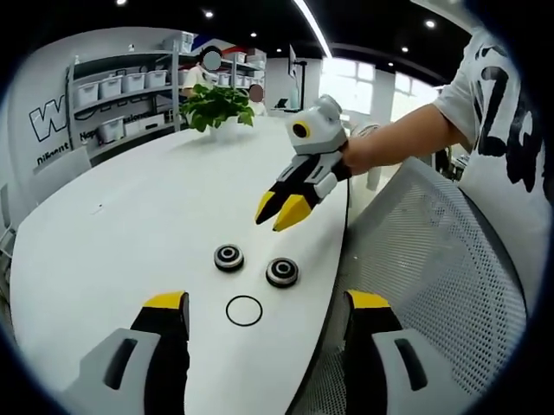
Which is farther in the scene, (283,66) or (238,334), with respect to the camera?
(283,66)

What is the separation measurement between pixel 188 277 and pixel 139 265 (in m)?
0.094

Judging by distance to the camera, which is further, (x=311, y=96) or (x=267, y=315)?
(x=311, y=96)

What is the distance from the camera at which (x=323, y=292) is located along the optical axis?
224mm

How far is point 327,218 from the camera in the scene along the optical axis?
0.363 metres

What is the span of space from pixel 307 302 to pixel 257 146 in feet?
2.250

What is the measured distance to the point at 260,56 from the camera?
3.170m

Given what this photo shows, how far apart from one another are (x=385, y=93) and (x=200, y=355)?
226.87 inches

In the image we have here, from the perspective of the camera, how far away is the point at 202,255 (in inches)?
10.35

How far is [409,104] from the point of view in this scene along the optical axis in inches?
132.52

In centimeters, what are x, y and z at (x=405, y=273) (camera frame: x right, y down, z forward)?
(15.7, 7.5, 17.0)

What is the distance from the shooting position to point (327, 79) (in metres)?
4.074

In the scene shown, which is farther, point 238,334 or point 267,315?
point 267,315

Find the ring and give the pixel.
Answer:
(244,310)

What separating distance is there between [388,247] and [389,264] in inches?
1.16

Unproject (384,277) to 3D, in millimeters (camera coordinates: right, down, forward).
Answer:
(146, 88, 199)

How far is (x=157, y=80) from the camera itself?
149.5 cm

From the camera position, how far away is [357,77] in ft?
12.158
